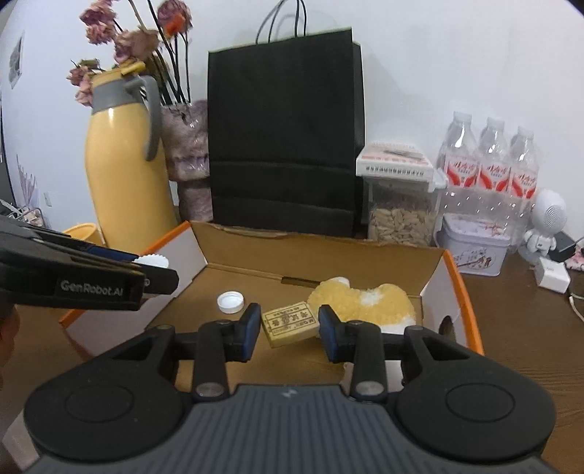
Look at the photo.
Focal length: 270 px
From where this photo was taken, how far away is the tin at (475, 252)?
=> 32.2 centimeters.
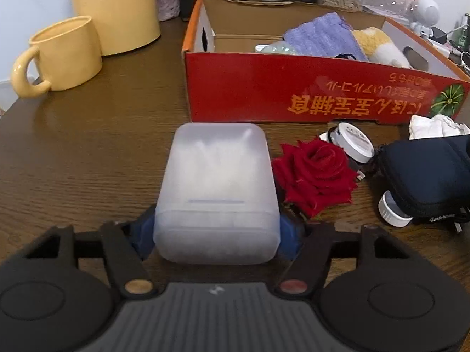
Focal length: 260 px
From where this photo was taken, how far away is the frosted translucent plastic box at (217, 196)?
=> 11.8 centimeters.
